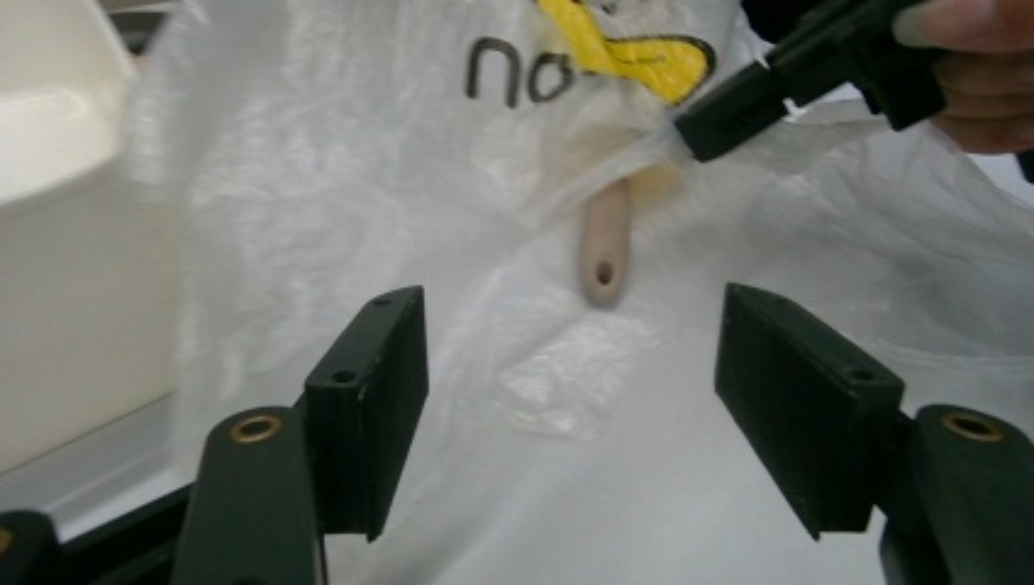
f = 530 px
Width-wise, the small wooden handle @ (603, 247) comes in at 2 cm.
